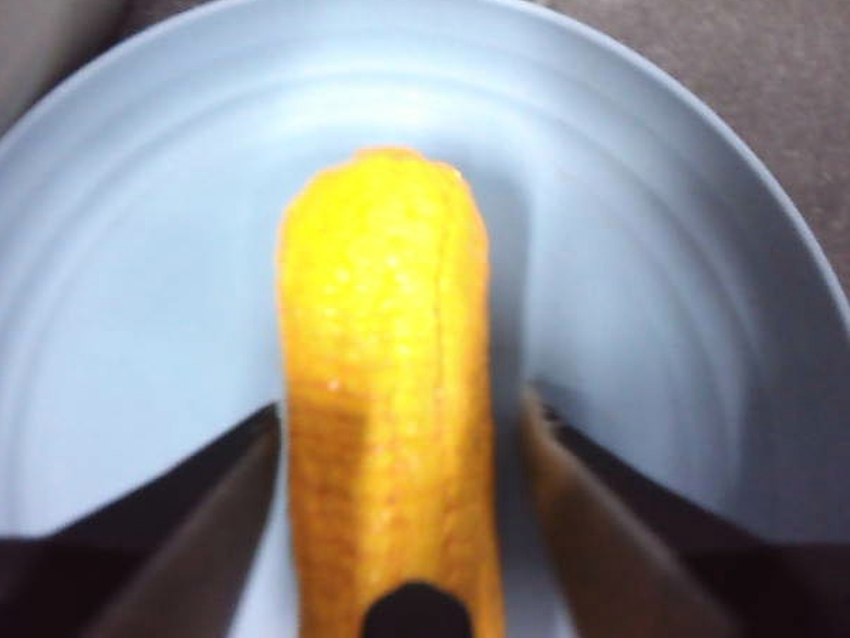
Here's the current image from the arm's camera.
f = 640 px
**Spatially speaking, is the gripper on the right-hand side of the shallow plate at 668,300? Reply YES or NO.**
NO

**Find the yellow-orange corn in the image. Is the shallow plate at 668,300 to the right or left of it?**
right

